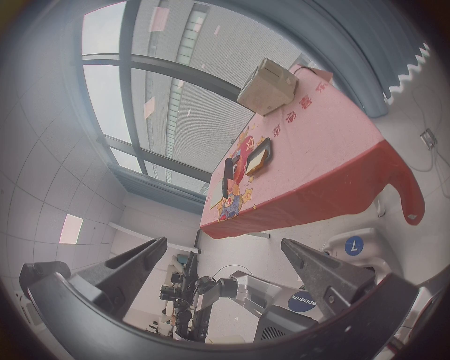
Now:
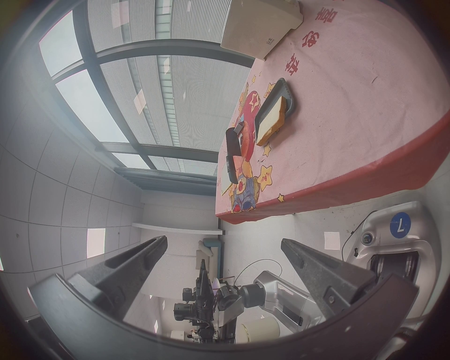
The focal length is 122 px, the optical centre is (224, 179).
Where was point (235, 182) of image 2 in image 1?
[226, 197]
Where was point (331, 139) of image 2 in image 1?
[281, 177]
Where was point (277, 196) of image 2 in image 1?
[252, 206]
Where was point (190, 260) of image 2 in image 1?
[160, 274]
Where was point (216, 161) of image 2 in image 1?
[205, 179]
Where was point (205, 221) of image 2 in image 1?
[182, 236]
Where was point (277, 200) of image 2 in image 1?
[252, 208]
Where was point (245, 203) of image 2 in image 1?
[231, 213]
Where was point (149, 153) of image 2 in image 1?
[145, 158]
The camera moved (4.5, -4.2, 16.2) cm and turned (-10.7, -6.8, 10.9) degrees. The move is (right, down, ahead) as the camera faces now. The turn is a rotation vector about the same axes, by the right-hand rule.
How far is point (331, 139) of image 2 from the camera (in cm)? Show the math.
In image 1: (281, 177)
Lens distortion: too large to triangulate
Depth ≈ 12.0 cm
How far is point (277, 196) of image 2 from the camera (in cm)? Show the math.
In image 1: (252, 206)
Lens distortion: small
With the camera's turn undone = (252, 206) rotated by (10.7, 6.8, -10.9) degrees = (270, 176)
Disparity in y = 176 - 196 = -20 px
Pixels from centre = 176 - 179 = -3 px
Depth = (focal length × move down - pixels from centre × move ahead) / disparity = (122 × (-4.2) - (-3) × 16.2) / (-20) = (-512.4 - (-48.6)) / (-20) = -463.8 / (-20) = 23.2 cm
